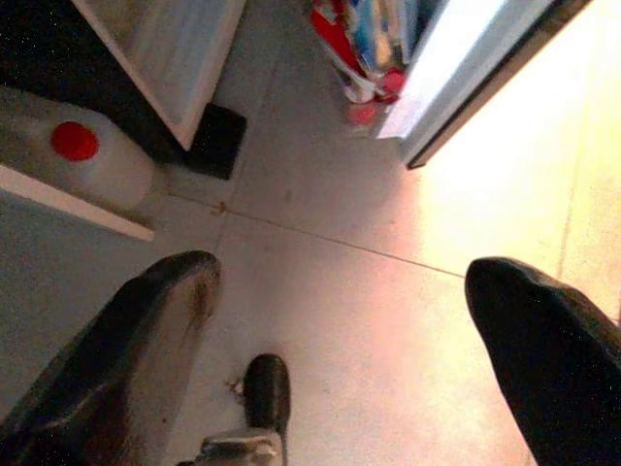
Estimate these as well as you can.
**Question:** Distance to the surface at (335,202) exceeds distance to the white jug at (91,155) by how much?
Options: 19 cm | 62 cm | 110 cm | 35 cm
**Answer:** 19 cm

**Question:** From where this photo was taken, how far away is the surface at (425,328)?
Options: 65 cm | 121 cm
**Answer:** 65 cm

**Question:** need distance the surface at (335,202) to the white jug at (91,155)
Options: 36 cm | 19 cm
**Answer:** 36 cm

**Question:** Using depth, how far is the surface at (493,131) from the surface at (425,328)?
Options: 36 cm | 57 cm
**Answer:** 36 cm

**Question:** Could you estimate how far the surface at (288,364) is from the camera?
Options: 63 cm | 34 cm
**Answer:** 63 cm

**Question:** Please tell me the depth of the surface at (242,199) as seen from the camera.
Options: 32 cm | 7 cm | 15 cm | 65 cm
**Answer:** 65 cm

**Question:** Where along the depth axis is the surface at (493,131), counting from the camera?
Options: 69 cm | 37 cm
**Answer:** 69 cm

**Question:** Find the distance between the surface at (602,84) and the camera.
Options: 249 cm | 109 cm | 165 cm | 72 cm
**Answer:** 72 cm

